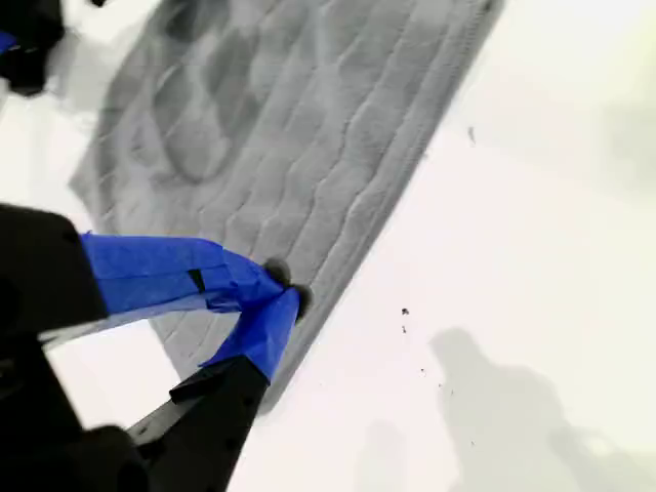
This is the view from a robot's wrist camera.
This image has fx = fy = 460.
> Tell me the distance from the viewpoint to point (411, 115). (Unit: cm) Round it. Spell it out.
Twenty-three centimetres
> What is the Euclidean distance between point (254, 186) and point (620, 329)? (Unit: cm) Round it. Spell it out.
Twenty-one centimetres
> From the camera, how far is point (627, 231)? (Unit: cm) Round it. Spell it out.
Seventeen centimetres
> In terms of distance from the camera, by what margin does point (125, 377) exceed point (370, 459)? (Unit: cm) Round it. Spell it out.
Fourteen centimetres
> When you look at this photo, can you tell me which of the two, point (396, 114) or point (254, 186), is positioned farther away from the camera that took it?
Point (254, 186)
